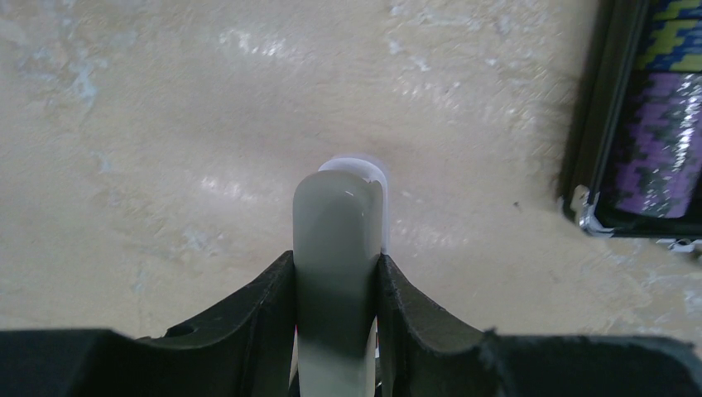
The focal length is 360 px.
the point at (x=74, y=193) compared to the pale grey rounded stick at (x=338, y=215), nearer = The pale grey rounded stick at (x=338, y=215).
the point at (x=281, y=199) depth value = 22.1 centimetres.
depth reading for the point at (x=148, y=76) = 19.7 centimetres.
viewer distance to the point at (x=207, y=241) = 23.1 centimetres.
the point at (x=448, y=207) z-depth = 22.2 centimetres.
